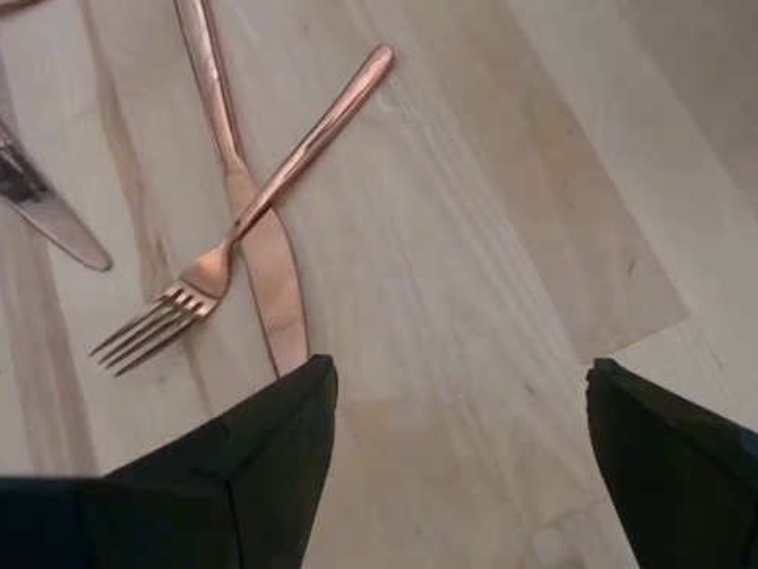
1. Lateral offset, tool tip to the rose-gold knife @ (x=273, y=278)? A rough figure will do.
Left by 7 centimetres
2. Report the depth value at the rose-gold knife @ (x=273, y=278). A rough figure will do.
21 centimetres
